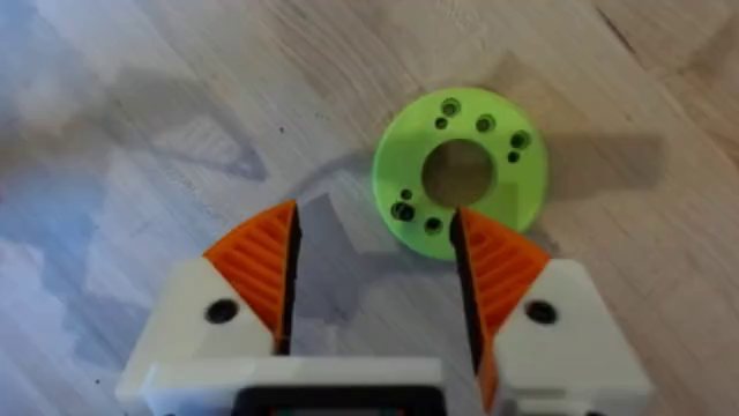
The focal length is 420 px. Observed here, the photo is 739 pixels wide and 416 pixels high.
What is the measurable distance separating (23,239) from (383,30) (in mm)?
257

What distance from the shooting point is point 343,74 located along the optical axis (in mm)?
235

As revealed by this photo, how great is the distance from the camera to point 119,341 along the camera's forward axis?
0.872 ft

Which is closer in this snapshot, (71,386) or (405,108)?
(405,108)

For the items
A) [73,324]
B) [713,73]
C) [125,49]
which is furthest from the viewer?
[73,324]

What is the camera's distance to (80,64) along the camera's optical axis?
0.822 ft

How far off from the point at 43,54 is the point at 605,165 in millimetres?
330

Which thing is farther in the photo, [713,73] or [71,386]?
[71,386]

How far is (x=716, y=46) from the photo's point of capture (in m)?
0.21

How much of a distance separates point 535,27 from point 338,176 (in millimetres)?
132

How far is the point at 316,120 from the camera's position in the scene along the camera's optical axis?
0.24 metres

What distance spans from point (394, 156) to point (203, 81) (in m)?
0.12

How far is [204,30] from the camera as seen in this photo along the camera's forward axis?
0.791 feet

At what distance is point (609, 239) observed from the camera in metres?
0.23

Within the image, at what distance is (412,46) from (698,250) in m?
0.19

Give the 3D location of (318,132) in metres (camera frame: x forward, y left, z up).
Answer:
(0.240, 0.032, 0.040)

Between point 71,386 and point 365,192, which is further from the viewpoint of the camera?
point 71,386

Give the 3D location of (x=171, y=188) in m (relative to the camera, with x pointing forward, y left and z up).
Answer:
(0.252, 0.121, 0.008)

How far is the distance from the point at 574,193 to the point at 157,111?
0.24 m

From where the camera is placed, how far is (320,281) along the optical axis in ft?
0.82

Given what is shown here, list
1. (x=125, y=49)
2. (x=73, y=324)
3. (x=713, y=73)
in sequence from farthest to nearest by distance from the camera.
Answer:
(x=73, y=324) > (x=125, y=49) > (x=713, y=73)

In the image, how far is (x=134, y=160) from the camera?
0.829 feet

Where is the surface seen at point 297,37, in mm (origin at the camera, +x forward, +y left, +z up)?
(236, 43, 92)
